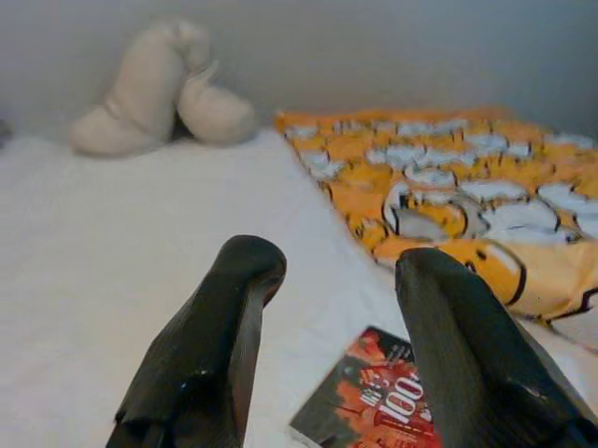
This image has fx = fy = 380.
1. I'd like the distance from the camera to the book @ x=383, y=405.
Relative to the camera, the book @ x=383, y=405 sits at a depth of 31.4 centimetres.
2. what is distance between the book @ x=383, y=405 and the point at x=574, y=160
The real-world distance between the book @ x=383, y=405 and the point at x=574, y=160 is approximately 79.8 centimetres.
3. quick q: the point at x=261, y=134 farther from cam than the point at x=513, y=256?
Yes
4. Camera-wise, the point at x=574, y=160 or the point at x=231, y=309, which is closer?
For the point at x=574, y=160 versus the point at x=231, y=309, closer to the camera is the point at x=231, y=309.
